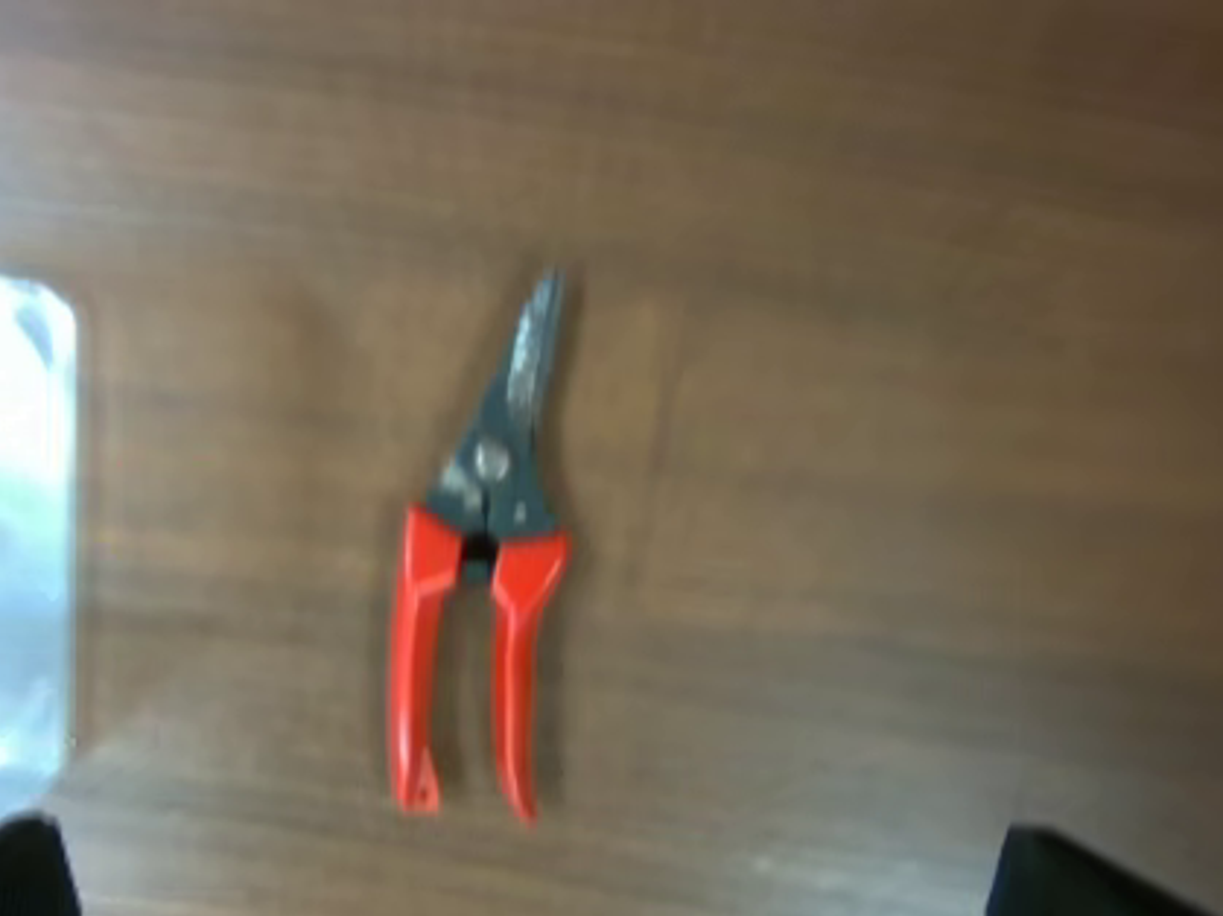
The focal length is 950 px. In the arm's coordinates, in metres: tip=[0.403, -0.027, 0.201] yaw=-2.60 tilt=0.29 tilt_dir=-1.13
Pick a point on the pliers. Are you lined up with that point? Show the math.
Pliers: at (480, 535)
Going straight down, the gripper lands at: (517, 548)
Gap right in the image ≈ -0.012 m
Gap up in the image ≈ 0.004 m
Image right, in the arm's axes = (cos(yaw), sin(yaw)) = (cos(-2.60), sin(-2.60)) = (-0.857, -0.516)
Image up, in the arm's axes = (-sin(yaw), cos(yaw)) = (0.516, -0.857)
Move = gap right × image right + gap up × image up = -0.012 × (-0.857, -0.516) + 0.004 × (0.516, -0.857) = (0.012, 0.003) m
Target = tip + move = (0.403, -0.027) + (0.012, 0.003) = (0.415, -0.024) m
Distance to move = √(0.012² + 0.003²) = 0.012 m
Lined up (within 0.02 m)? 0.012 < 0.02, so yes
